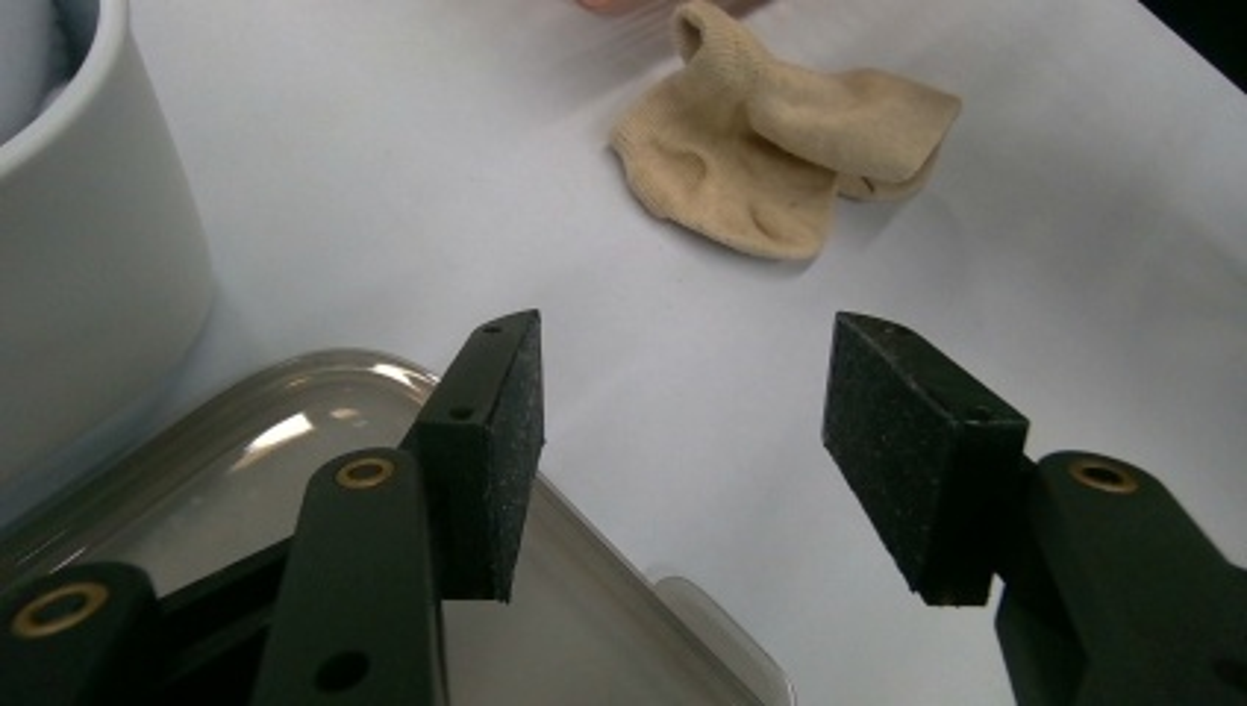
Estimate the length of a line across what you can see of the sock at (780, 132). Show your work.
True size: about 5.7 cm
Endpoints: (737, 248), (805, 69)
Size in pixels = sqrt((805 - 737)^2 + (248 - 69)^2) = 191 px
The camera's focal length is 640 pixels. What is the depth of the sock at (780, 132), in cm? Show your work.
Depth = focal length * true size / size in pixels = 640 * 5.7 / 191 = 19.1 cm
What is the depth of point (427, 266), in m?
0.17
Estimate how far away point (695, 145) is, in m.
0.20
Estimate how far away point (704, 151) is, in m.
0.20
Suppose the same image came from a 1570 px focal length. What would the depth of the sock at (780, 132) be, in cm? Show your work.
Depth = focal length * true size / size in pixels = 1570 * 5.7 / 191 = 46.9 cm
